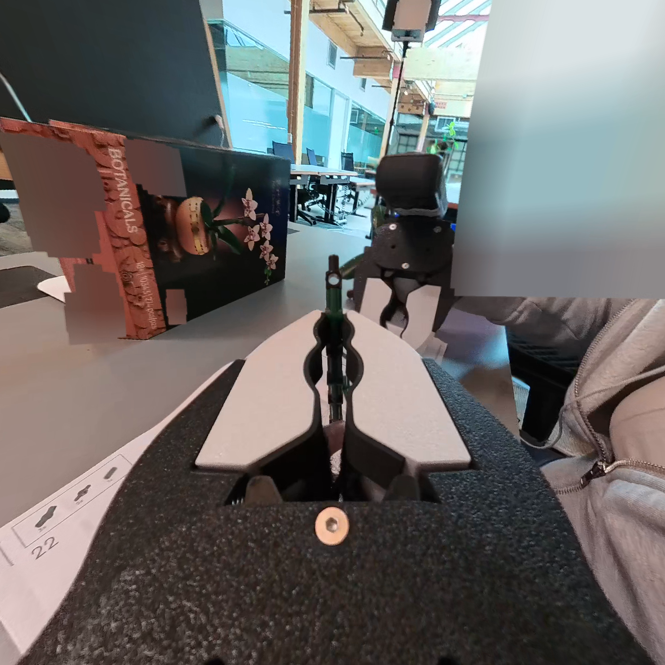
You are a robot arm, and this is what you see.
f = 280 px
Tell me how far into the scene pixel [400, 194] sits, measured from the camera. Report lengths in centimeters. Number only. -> 18.9
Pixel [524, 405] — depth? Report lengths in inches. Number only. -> 52.9
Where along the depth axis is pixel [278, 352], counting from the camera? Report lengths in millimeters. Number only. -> 99
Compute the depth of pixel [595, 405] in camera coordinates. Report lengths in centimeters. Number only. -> 23.4
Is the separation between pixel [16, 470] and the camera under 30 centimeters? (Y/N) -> Y
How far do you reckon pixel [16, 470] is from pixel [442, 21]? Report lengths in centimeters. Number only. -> 700.6
